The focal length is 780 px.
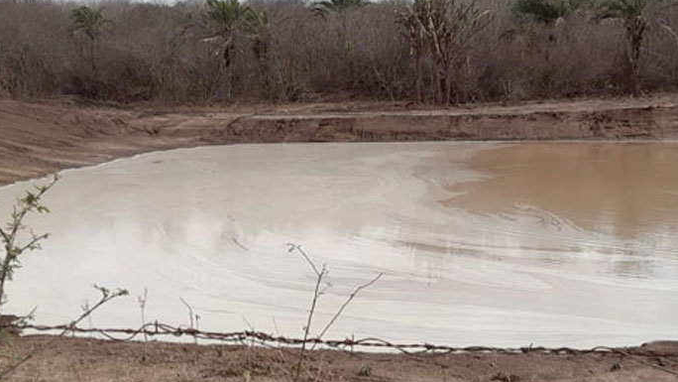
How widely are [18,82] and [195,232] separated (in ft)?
61.8

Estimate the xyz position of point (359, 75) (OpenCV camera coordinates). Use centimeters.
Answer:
(63, -358, 2443)

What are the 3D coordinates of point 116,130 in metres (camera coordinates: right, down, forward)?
(-5.41, -1.47, 19.06)

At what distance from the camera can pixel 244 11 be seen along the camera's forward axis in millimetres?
23441

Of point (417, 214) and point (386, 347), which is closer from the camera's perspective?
point (386, 347)

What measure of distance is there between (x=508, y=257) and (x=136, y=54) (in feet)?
67.9

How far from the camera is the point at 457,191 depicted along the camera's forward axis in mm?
11497

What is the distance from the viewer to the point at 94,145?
1723cm

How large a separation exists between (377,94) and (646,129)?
8.60m

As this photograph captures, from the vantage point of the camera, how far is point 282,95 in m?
23.7

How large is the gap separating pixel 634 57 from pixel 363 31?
8586 mm

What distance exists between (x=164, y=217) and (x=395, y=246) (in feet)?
10.9

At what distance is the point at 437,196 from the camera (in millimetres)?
11114

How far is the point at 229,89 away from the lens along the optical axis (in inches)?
946

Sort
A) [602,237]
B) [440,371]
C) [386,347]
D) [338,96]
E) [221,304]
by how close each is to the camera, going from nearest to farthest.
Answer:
[440,371] → [386,347] → [221,304] → [602,237] → [338,96]

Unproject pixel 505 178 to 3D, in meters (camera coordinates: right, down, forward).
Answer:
(2.72, -0.21, 12.82)

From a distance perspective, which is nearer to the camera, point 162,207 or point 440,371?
point 440,371

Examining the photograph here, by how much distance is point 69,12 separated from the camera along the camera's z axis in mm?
31977

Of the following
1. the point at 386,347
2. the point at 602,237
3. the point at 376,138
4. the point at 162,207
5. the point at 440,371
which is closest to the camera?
the point at 440,371

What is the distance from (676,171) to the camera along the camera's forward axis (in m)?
13.2

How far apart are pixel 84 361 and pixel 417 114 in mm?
15823

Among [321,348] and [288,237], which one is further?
[288,237]

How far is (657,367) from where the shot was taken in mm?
4357
